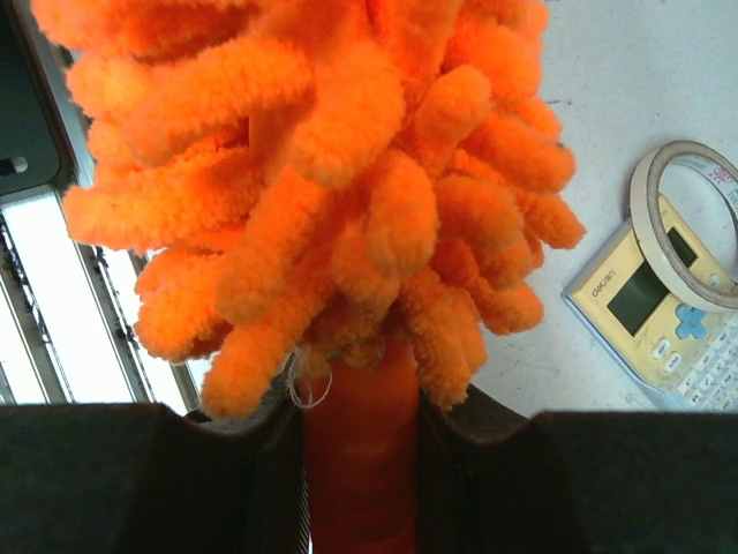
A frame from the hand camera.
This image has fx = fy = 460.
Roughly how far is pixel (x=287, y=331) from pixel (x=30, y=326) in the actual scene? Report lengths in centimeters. It's about 17.2 cm.
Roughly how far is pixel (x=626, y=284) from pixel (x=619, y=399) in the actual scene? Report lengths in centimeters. It's about 6.4 cm.
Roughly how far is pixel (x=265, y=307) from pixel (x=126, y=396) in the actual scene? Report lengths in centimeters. It's about 15.9 cm.
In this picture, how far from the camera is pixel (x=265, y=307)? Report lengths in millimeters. It's 66 mm away.
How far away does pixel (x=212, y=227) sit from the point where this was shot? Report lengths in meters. Its depth is about 0.071 m.
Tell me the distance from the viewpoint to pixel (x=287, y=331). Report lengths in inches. Estimated at 2.7 in.
